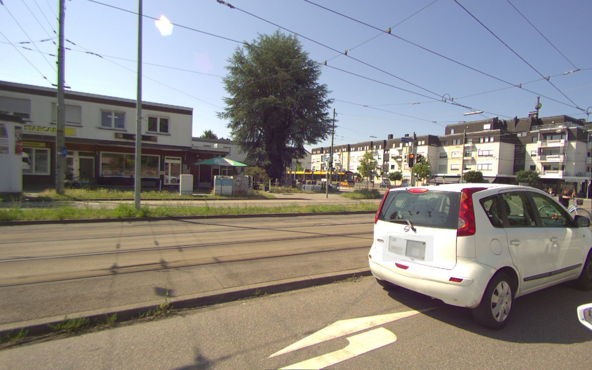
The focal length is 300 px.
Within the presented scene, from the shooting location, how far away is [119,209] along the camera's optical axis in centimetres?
948

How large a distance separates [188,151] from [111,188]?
937cm

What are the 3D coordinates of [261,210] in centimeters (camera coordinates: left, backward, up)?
(142, -1185, -87)

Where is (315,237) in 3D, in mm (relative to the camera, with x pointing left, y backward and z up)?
(-433, -7677, -1234)

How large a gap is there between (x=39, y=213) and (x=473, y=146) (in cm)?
7336

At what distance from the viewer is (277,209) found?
40.0ft

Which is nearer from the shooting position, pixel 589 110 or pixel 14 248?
pixel 14 248

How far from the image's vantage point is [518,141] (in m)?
63.7

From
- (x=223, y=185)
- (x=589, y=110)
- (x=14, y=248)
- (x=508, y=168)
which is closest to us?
(x=14, y=248)

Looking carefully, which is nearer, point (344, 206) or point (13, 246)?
point (13, 246)

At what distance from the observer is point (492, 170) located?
62.2 meters

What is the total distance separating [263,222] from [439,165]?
236 ft

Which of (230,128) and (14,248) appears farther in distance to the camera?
(230,128)

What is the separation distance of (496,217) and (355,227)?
6110mm

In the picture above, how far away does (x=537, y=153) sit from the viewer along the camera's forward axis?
59.7 m

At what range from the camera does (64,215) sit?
864 centimetres

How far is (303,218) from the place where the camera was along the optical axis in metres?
11.3

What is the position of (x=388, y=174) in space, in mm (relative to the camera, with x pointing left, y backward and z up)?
(-22655, -76722, 3055)

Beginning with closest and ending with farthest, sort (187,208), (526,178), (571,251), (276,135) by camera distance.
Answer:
(571,251) → (187,208) → (276,135) → (526,178)

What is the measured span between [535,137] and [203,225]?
7236cm

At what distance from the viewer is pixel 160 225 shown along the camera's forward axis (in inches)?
334

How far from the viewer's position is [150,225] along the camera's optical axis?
27.3ft

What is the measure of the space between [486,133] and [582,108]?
53620 millimetres
